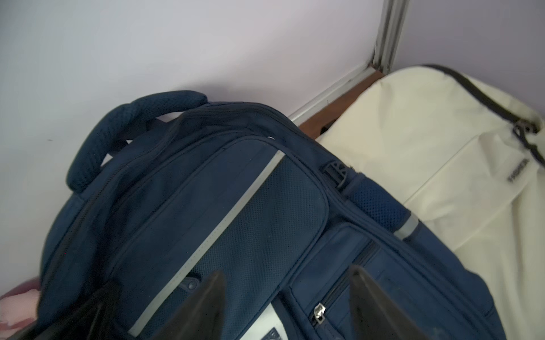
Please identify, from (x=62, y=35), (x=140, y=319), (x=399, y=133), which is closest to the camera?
(x=62, y=35)

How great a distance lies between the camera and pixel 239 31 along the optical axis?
0.800 feet

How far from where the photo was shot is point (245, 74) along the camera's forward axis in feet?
0.92

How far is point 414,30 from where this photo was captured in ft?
1.14

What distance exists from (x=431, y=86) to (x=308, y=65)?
189 mm

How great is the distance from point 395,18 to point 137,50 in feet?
1.39

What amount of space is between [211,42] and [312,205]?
0.731 feet

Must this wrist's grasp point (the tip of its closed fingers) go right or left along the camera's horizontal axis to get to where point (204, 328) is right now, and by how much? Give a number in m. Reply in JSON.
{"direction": "left", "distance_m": 0.025}

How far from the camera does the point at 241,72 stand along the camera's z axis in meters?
0.28

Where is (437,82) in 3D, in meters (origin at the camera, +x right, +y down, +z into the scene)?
(0.247, -0.121, 0.282)

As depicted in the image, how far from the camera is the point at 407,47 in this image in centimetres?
37.2

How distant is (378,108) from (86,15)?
14.39 inches

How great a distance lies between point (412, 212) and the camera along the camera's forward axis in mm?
238

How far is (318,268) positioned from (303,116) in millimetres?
276

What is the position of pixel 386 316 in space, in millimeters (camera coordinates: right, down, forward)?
(38, 45, 62)

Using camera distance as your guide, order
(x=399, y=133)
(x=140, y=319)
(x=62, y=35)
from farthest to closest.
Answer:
(x=399, y=133)
(x=140, y=319)
(x=62, y=35)

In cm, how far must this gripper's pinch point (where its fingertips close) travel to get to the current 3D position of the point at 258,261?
14.2

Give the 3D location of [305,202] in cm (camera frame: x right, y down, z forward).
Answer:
(4.3, 3.7, 23.3)

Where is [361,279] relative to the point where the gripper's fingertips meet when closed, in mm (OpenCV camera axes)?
(36, -9, -17)

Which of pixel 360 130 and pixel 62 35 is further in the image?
pixel 360 130

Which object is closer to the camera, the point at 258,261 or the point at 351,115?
the point at 258,261

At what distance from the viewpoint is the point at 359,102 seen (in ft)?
1.04

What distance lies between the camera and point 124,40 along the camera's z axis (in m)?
0.19

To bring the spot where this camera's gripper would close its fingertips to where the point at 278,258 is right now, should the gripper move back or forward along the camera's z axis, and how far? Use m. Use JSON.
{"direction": "forward", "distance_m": 0.130}

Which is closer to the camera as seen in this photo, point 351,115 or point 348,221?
point 348,221

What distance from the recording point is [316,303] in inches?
8.22

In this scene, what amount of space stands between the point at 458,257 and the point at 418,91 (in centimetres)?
21.7
